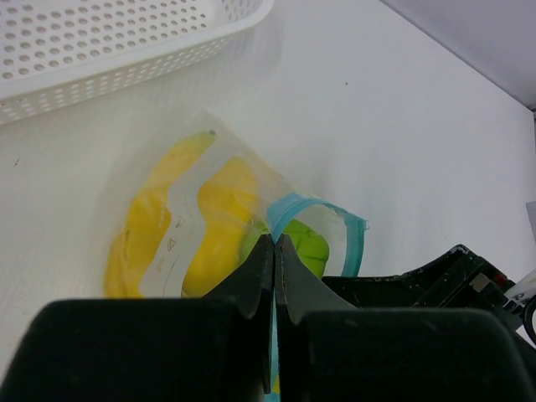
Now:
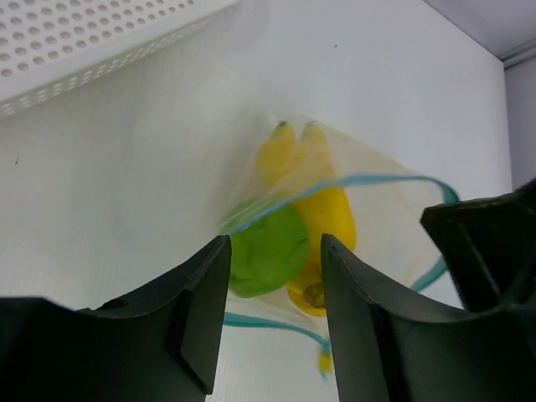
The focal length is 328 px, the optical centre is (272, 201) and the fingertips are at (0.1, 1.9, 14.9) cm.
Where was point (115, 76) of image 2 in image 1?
[122, 95]
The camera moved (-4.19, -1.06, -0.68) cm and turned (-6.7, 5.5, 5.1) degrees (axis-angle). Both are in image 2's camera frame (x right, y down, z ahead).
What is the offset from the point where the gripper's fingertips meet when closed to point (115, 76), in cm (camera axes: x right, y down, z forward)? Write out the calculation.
Same point in image 1: (122, 95)
Lens distortion: small
Without the rotation = (122, 95) rotated by (6.7, -5.5, -5.1) degrees = (62, 61)
Shift in x = 62 - 115 = -53 px
Pixels from centre = 62 - 272 = -210 px
Depth = (focal length · move right - pixels from centre · move ahead) / shift = (328 · (-4.19) - (-210) · (-0.68)) / (-53) = (-1374.32 - 142.8) / (-53) = -1517.12 / (-53) = 28.6 cm
Right of the camera ≈ -13.7 cm
Down from the camera ≈ -11.0 cm
From the fingertips = (right, down, depth) - fingertips = (-13.7, -11.0, 28.6) - (0.1, 1.9, 14.9) = (-13.8, -12.9, 13.7) cm
Between the fingers? no
